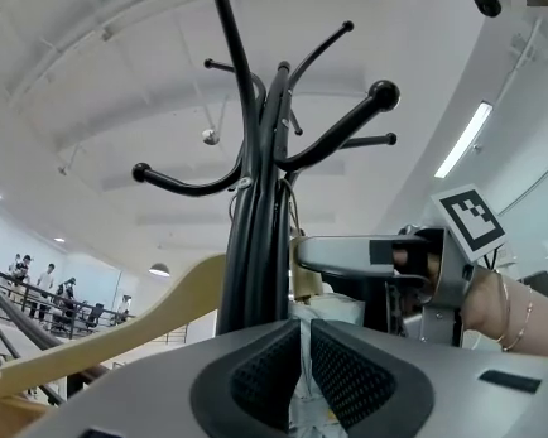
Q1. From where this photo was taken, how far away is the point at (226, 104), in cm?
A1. Approximately 220.5 centimetres

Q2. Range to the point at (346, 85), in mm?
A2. Approximately 1885 millimetres

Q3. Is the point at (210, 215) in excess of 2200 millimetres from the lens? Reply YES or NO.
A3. YES

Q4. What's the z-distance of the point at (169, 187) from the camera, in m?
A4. Approximately 0.177 metres

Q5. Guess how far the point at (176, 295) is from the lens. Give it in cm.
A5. Approximately 13.7 centimetres

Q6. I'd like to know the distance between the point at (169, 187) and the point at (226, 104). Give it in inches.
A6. Approximately 98.9 inches

